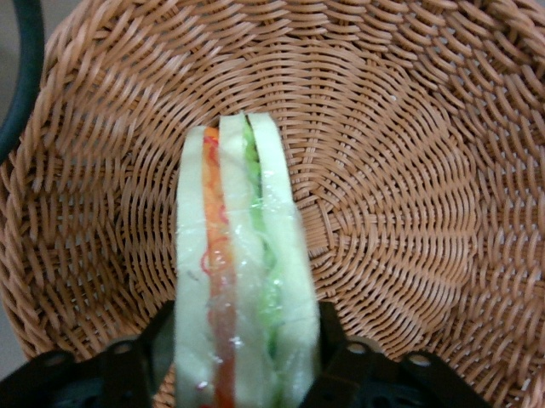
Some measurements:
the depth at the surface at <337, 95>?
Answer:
About 18.7cm.
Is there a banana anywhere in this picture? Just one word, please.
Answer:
No
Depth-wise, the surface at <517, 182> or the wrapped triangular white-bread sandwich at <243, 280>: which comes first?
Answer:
The wrapped triangular white-bread sandwich at <243, 280>.
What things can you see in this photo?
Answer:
I can see a sandwich in clear wrapping, a brown woven wicker basket, black gripper fingers, and part of a dark curved object in the upper left corner.
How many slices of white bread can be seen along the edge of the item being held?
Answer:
Three slices of white bread can be seen.
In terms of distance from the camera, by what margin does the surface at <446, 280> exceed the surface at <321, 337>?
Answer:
About 6.7cm.
